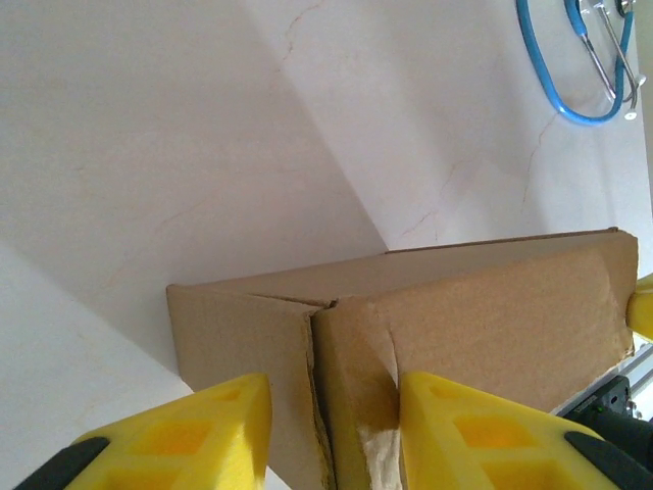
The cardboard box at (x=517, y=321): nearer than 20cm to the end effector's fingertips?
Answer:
yes
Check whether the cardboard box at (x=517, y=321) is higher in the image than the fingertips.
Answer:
yes
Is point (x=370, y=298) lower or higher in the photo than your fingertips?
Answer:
higher
